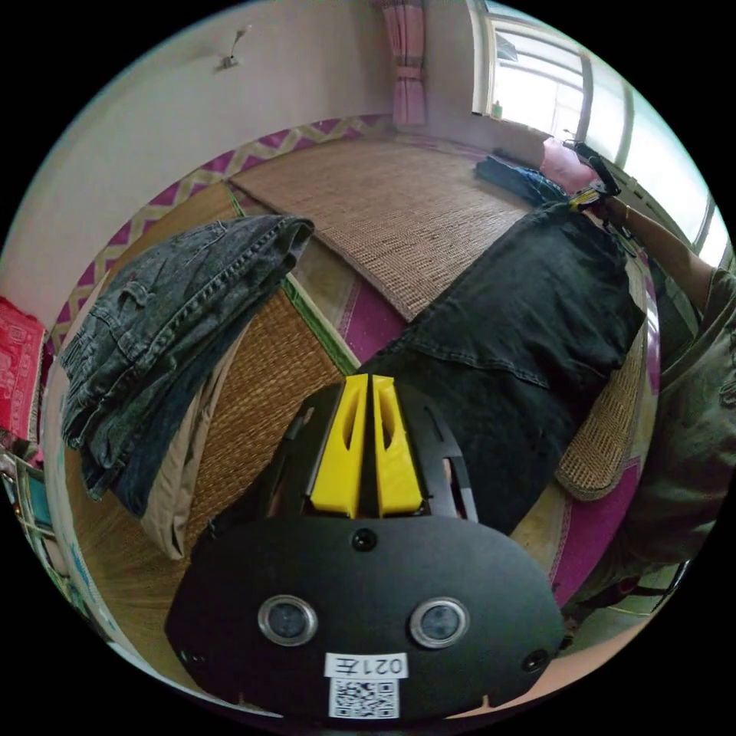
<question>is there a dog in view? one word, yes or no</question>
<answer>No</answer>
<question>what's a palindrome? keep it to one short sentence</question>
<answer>A palindrome is a word or phrase that reads the same forwards and backwards.</answer>
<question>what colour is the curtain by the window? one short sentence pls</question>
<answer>The curtain is pink.</answer>
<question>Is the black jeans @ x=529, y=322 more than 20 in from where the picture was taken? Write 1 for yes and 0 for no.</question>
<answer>0</answer>
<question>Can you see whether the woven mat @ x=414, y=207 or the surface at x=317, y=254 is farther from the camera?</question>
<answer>woven mat @ x=414, y=207</answer>
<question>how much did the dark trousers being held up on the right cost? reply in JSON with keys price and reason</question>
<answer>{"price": null, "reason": "can't tell what they cost from a photo"}</answer>
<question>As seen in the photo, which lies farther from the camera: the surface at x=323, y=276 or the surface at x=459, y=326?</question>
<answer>surface at x=323, y=276</answer>
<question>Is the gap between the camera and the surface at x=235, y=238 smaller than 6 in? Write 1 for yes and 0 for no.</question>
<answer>0</answer>
